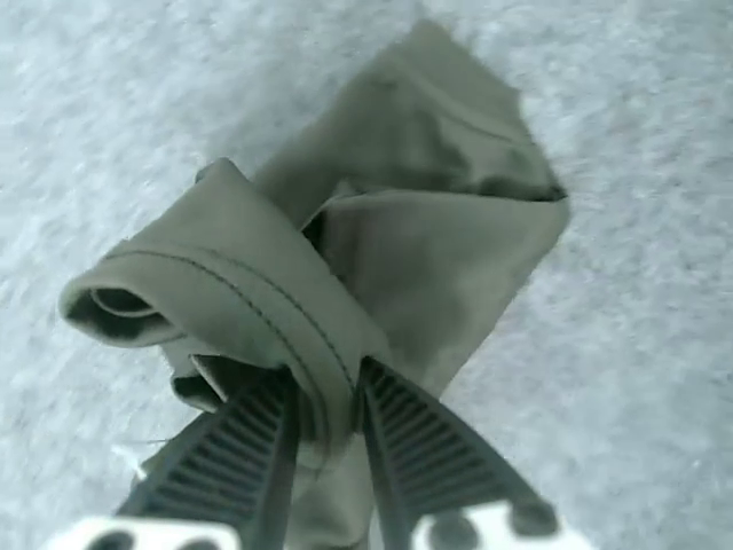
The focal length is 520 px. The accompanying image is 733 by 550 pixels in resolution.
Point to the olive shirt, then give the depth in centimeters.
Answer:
[378, 252], 20.7 centimeters

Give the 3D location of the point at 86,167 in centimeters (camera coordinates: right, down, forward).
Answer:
(-13.1, -5.1, 24.4)

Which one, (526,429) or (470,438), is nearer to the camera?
(470,438)

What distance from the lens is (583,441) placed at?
9.21 inches

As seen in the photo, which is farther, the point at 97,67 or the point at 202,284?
the point at 97,67

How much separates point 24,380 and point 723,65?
13.89 inches

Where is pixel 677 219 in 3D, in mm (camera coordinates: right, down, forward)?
(139, -25, 231)

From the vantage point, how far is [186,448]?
9.1cm

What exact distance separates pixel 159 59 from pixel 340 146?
102mm

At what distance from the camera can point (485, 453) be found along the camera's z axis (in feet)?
0.298

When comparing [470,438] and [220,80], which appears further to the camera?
[220,80]

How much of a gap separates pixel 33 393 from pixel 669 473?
0.297 metres

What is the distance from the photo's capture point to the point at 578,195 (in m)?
0.233

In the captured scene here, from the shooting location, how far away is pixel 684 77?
0.753ft

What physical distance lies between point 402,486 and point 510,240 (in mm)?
141

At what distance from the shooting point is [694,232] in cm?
23.0

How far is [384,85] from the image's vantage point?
0.212 metres

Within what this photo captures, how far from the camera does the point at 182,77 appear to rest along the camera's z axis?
241 millimetres
